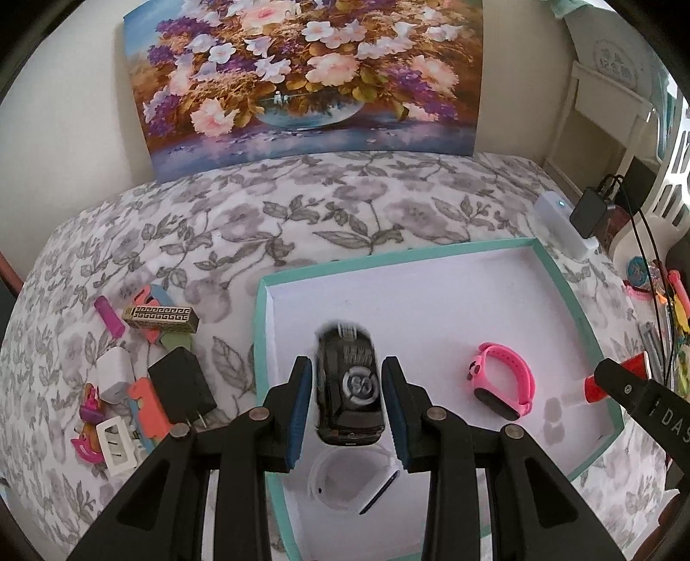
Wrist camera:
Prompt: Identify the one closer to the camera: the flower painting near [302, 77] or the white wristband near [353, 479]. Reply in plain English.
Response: The white wristband is closer to the camera.

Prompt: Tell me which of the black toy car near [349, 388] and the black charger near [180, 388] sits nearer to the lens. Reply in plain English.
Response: The black toy car is the nearer one.

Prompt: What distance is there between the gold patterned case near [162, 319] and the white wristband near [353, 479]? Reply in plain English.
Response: Approximately 19.6 cm.

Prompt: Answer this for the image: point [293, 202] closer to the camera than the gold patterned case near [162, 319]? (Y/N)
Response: N

